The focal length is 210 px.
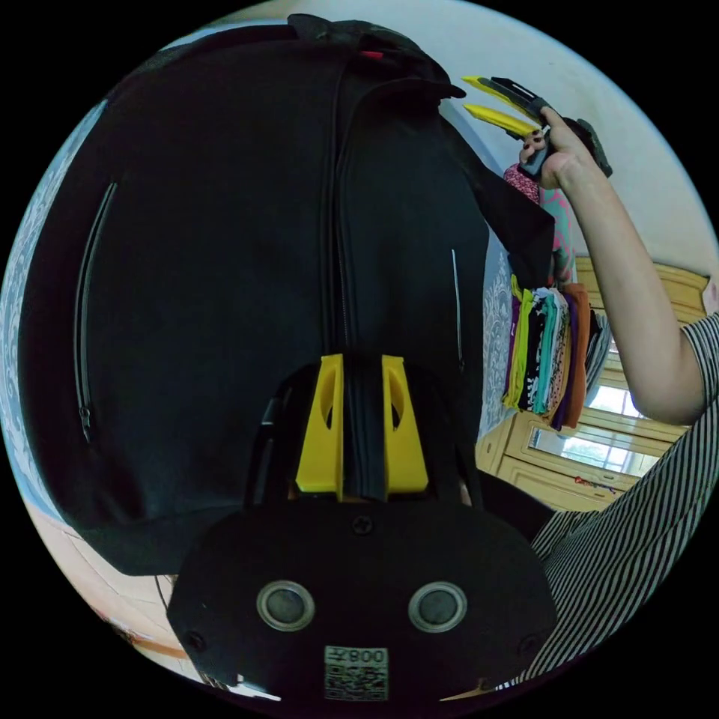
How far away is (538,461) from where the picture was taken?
3.884ft

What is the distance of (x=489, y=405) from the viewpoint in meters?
0.468

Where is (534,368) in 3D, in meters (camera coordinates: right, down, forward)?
(0.501, 0.006, 0.492)

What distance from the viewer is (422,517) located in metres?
0.048

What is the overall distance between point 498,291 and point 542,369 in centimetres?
26.3

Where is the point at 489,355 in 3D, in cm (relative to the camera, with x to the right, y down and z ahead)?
(29.3, -2.6, 43.4)

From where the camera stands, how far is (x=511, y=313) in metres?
0.520

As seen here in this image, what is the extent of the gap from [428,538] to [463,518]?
12mm

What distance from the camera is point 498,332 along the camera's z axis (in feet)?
1.520

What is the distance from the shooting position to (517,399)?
517mm

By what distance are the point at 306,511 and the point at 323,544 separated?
0.42 inches

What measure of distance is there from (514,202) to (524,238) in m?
0.107

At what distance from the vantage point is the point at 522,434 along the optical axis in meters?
1.314

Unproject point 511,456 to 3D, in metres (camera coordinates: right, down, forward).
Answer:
(1.209, 0.722, 1.356)

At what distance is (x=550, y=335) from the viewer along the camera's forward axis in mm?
458

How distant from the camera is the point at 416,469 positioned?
67mm

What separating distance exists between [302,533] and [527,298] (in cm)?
72.5
